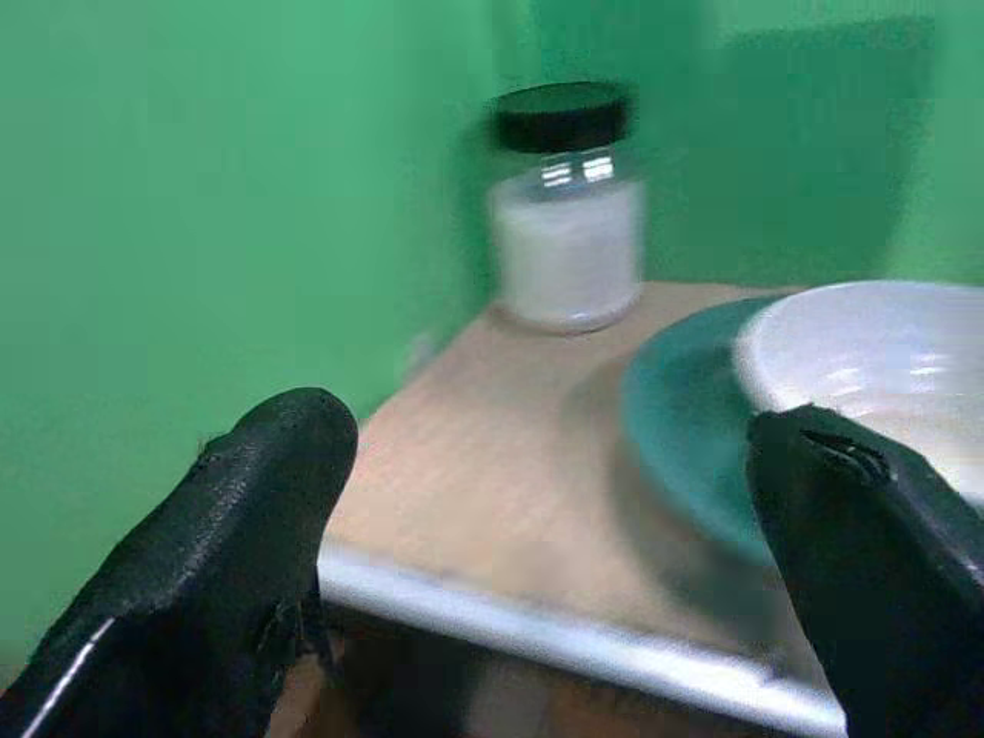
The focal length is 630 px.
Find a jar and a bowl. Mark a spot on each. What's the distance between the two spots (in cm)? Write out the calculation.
Jar: pixel (569, 196), depth ~ 38.8 cm
Bowl: pixel (886, 354), depth ~ 30.7 cm
Gap across the image ~ 17.8 cm
Depth gap = 38.8 - 30.7 = 8.1 cm
Total distance = sqrt(gap across the image**2 + depth gap**2) = sqrt(17.8**2 + 8.1**2) = 19.6 cm
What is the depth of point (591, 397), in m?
0.367
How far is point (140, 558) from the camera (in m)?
0.060
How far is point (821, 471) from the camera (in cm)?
7.7
